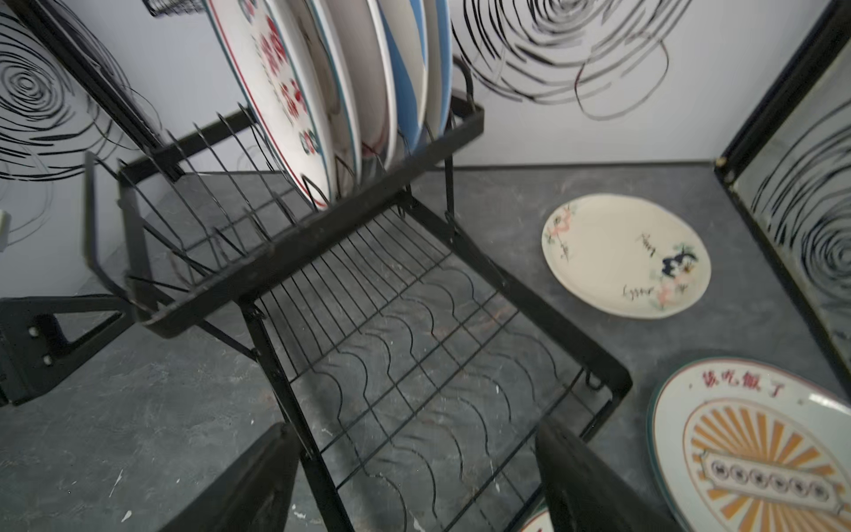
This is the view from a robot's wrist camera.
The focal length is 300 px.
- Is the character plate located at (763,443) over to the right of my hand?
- Yep.
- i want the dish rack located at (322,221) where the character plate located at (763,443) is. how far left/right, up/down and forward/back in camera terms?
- Right: 38.4 cm, down: 18.2 cm, forward: 8.5 cm.
